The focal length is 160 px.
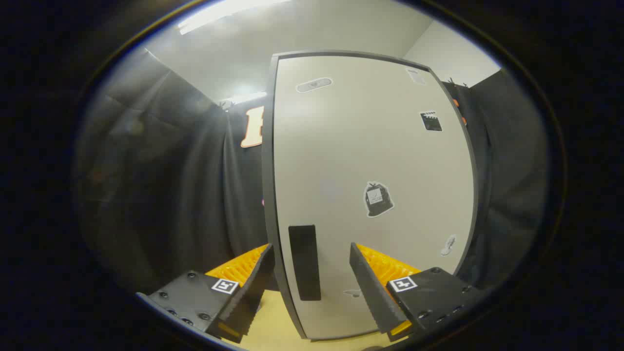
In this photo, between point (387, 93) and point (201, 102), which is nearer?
point (387, 93)

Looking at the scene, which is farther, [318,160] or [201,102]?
[201,102]

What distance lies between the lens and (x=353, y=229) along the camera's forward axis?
168 mm

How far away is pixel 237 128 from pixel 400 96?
92.8cm

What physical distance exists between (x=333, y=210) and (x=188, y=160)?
2.674 feet

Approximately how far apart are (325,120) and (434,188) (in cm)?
16.7

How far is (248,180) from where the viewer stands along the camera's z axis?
0.749m

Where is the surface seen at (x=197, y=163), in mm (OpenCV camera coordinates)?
(-611, -111, 654)

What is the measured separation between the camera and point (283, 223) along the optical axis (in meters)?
0.177

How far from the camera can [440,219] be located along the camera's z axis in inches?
6.12

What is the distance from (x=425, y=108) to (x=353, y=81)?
114mm

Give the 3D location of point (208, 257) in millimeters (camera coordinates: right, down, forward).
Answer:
(-546, 438, 587)

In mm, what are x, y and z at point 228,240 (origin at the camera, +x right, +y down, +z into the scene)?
(-474, 363, 714)

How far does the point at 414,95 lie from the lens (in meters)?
0.171

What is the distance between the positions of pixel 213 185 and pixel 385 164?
833 millimetres

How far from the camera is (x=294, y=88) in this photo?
0.623 feet

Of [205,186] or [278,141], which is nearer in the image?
[278,141]

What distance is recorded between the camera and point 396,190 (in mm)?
166

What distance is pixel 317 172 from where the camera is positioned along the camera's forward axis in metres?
0.178

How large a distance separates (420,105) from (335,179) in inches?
7.07

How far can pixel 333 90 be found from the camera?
0.183 meters
